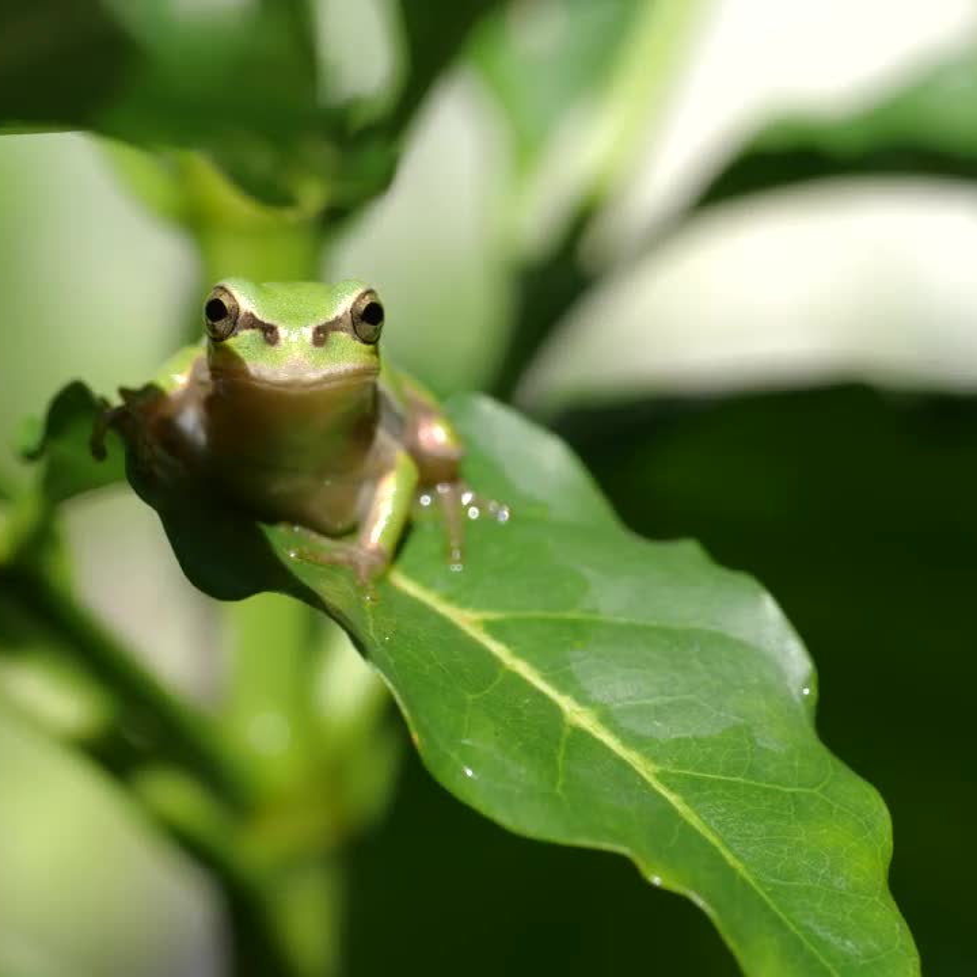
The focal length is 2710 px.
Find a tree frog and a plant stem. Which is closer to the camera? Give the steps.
Tree frog: at (300, 421), depth ≈ 18.2 cm
Plant stem: at (29, 574), depth ≈ 15.2 cm
Compare the depths: 15.2 < 18.2
Closer to the camera: plant stem
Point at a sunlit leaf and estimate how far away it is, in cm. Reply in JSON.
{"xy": [603, 698], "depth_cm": 13.9}
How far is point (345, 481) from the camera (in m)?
0.183
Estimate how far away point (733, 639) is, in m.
0.143
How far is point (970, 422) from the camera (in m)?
0.214
